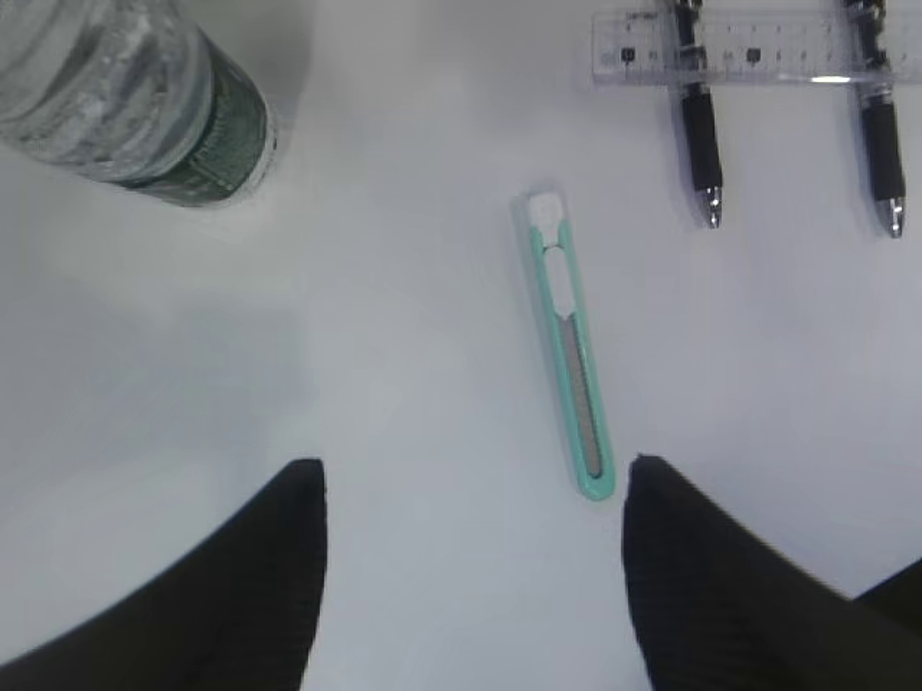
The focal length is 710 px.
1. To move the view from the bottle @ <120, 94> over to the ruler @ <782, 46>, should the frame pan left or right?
right
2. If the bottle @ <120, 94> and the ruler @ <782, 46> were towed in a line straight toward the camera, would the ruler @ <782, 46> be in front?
no
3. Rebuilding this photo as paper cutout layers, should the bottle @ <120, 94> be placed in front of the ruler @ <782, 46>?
yes
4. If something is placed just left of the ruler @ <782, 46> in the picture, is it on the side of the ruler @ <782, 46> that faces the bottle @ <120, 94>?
yes
